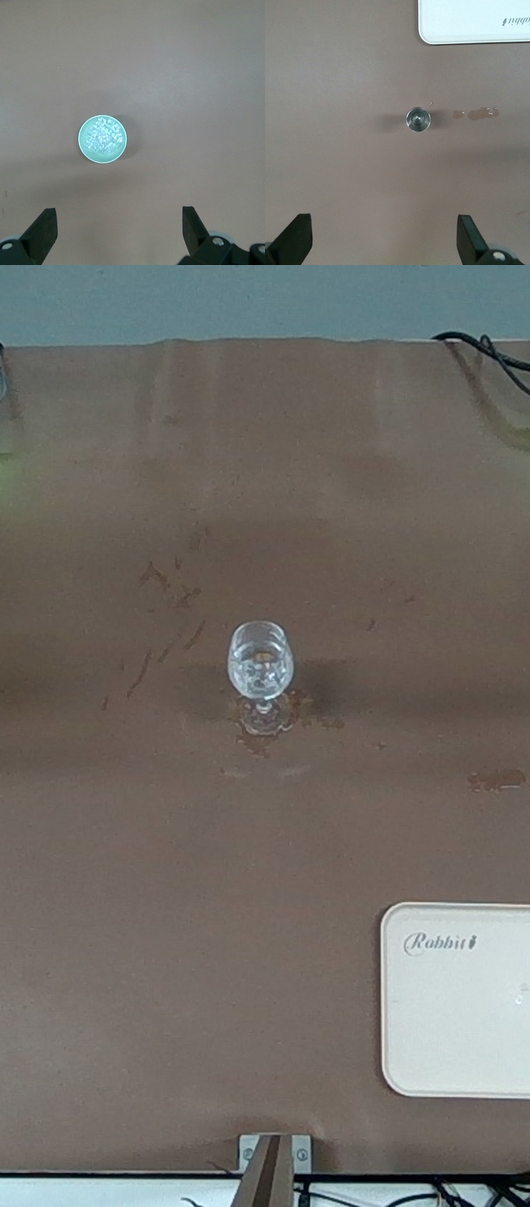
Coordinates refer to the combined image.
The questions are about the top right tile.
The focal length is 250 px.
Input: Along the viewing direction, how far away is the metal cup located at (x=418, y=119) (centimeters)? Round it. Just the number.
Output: 50
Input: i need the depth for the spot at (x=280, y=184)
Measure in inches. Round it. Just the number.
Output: 25
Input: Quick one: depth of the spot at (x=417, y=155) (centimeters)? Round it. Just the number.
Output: 62
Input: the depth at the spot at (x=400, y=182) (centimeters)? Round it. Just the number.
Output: 63
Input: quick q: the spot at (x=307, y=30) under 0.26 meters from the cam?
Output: Nope
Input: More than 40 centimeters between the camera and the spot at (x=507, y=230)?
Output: Yep
